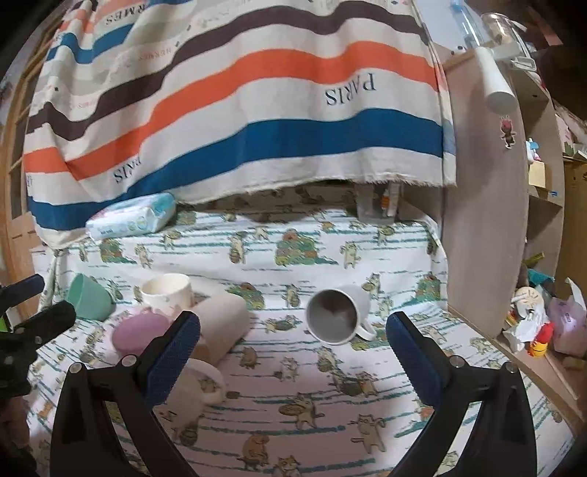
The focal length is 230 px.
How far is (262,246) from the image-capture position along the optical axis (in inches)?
14.85

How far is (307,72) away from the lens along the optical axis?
306 millimetres

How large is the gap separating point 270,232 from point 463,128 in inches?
16.03

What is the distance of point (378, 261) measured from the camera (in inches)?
15.86

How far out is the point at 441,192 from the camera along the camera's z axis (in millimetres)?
382

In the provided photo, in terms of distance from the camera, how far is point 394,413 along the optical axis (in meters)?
0.17

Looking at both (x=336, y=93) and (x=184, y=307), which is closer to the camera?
(x=184, y=307)

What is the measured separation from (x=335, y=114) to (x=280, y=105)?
11.1 cm

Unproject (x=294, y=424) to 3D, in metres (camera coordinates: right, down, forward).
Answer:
(0.001, 0.174, 0.172)

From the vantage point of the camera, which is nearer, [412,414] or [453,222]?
[412,414]

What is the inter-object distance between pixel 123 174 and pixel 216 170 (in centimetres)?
27.6

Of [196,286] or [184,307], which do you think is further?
[196,286]

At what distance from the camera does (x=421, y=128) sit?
0.29 metres

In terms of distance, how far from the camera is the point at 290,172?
0.34 meters

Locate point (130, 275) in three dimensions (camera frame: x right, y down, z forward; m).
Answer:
(-0.337, 0.056, 0.374)

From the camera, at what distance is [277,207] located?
0.49 m

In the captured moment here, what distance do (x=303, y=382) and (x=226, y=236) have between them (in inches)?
10.17

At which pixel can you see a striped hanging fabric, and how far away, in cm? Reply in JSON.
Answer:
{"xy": [239, 91], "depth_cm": 30.3}
